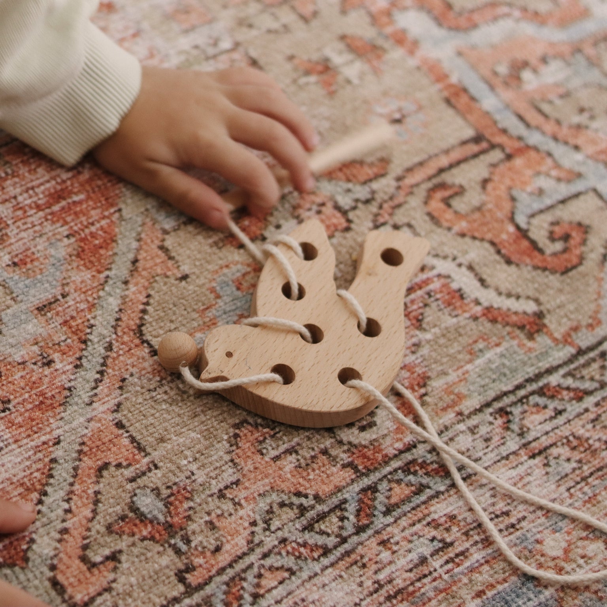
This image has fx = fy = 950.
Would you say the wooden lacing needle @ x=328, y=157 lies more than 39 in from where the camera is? Nope.
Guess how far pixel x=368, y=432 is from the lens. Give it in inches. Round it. Estimated at 15 in.
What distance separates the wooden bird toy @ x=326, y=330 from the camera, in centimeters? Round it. Maybe 39 cm.
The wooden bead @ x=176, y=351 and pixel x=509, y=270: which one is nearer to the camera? The wooden bead @ x=176, y=351 is closest.
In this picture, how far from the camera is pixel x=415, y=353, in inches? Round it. About 16 in from the camera.
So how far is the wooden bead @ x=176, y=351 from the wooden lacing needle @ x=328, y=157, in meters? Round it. About 0.14 m apart.
